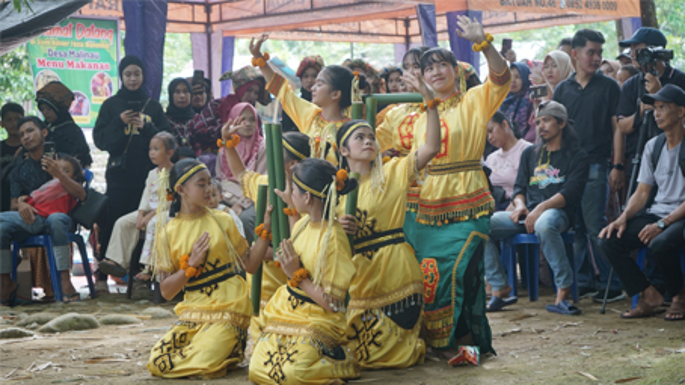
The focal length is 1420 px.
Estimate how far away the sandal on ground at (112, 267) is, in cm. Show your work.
Edges: (98, 262), (126, 275)
True size ≈ 29.0 cm
Apparent size = sqrt((126 - 98)^2 + (275 - 262)^2) = 31 px
Distance = focal length * true size / apparent size = 1420 * 29.0 / 31 = 1328.4 cm
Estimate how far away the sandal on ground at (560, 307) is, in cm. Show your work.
Edges: (545, 306), (580, 310)
True size ≈ 27.6 cm
Apparent size = sqrt((580 - 545)^2 + (310 - 306)^2) = 35 px
Distance = focal length * true size / apparent size = 1420 * 27.6 / 35 = 1119.8 cm
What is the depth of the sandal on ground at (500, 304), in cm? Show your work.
Edges: (487, 303), (516, 302)
True size ≈ 23.9 cm
Apparent size = sqrt((516 - 487)^2 + (303 - 302)^2) = 29 px
Distance = focal length * true size / apparent size = 1420 * 23.9 / 29 = 1170.3 cm
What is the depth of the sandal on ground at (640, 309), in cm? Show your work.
Edges: (621, 313), (665, 310)
True size ≈ 32.0 cm
Apparent size = sqrt((665 - 621)^2 + (313 - 310)^2) = 44 px
Distance = focal length * true size / apparent size = 1420 * 32.0 / 44 = 1032.7 cm
